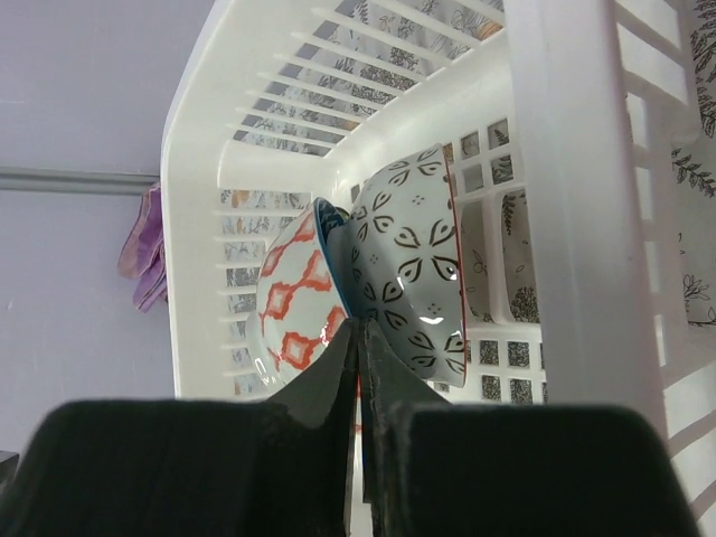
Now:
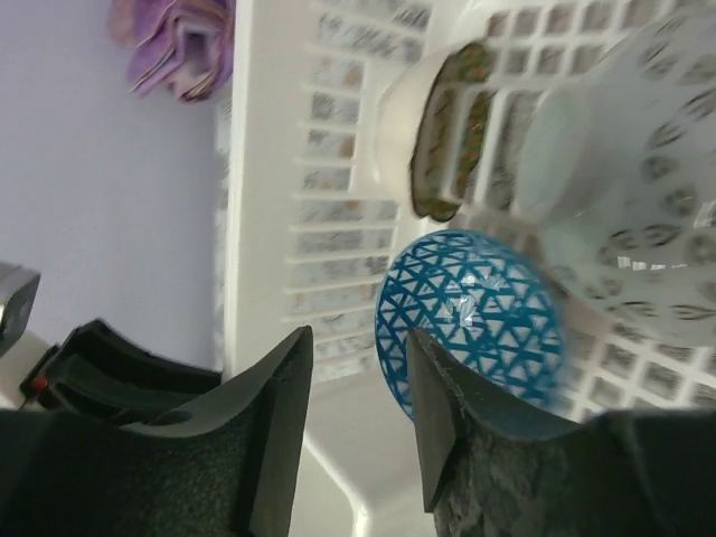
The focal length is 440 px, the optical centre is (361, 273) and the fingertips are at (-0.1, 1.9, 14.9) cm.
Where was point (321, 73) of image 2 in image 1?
[231, 255]
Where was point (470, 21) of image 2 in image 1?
[339, 196]
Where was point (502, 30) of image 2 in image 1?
[357, 196]
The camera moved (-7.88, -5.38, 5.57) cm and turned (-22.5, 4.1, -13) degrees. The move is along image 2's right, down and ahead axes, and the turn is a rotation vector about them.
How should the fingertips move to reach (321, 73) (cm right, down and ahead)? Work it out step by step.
In image 1: (231, 255)
Lens distortion: small
Corrected for the turn = (231, 255) rotated by (22.5, -4.1, 13) degrees = (208, 29)
Parallax in x = 208 - 321 = -113 px
Pixels from centre = 208 - 361 = -153 px
Depth = (focal length × move right - pixels from centre × move ahead) / parallax = (440 × (-7.88) - (-153) × 5.57) / (-113) = (-3467.2 - (-852.21)) / (-113) = -2614.99 / (-113) = 23.1 cm
Right of the camera ≈ -2.1 cm
Down from the camera ≈ -10.7 cm
From the fingertips = (right, down, depth) - fingertips = (-2.1, -10.7, 23.1) - (-0.1, 1.9, 14.9) = (-2.0, -12.6, 8.2) cm
Between the fingers? no
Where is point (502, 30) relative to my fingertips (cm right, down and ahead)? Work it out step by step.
In image 1: (357, 196)
Lens distortion: small
Corrected for the turn = (357, 196) rotated by (22.5, -4.1, 13) degrees = (364, -8)
Parallax in x = 364 - 502 = -138 px
Pixels from centre = 364 - 361 = 3 px
Depth = (focal length × move right - pixels from centre × move ahead) / parallax = (440 × (-7.88) - 3 × 5.57) / (-138) = (-3467.2 - 16.71) / (-138) = -3483.91 / (-138) = 25.2 cm
Right of the camera ≈ 8.2 cm
Down from the camera ≈ -14.1 cm
From the fingertips = (right, down, depth) - fingertips = (8.2, -14.1, 25.2) - (-0.1, 1.9, 14.9) = (8.3, -16.0, 10.3) cm
Between the fingers? no
